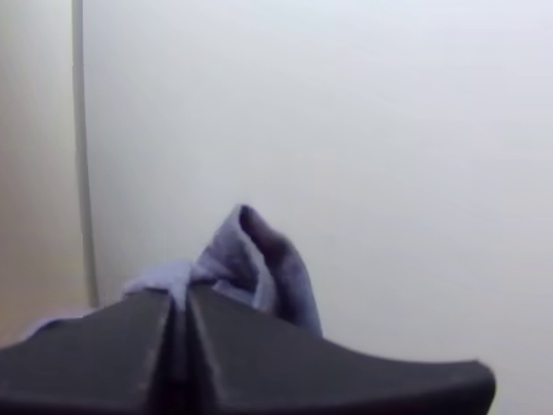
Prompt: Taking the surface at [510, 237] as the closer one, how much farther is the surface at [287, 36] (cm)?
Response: roughly 7.7cm

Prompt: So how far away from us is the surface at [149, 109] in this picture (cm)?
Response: roughly 64.3cm

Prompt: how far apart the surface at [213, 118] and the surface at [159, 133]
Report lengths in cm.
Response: roughly 9.1cm

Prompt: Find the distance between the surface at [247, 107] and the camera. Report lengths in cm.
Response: roughly 59.0cm

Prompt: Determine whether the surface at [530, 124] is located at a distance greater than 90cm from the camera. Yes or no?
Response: no

